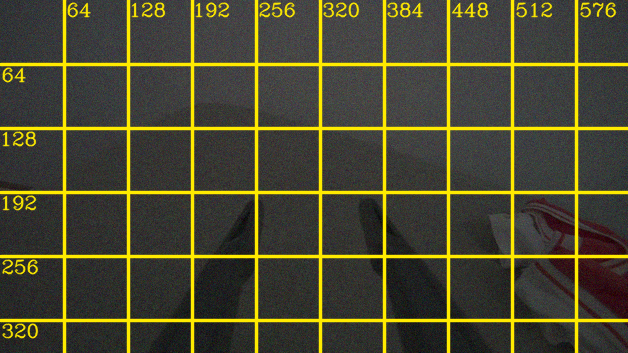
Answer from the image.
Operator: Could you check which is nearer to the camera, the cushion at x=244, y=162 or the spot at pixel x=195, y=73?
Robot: the cushion at x=244, y=162
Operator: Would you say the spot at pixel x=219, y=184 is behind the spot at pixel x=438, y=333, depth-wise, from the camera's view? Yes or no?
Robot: yes
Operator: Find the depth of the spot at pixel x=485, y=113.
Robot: approximately 55.5 cm
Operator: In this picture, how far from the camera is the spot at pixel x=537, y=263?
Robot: approximately 19.7 cm
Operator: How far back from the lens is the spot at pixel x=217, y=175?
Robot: approximately 27.9 cm
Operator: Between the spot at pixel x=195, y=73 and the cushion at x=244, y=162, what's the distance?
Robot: approximately 42.5 cm
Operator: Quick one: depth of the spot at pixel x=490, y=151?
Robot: approximately 60.3 cm
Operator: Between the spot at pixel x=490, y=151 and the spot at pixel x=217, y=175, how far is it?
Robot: approximately 64.8 cm
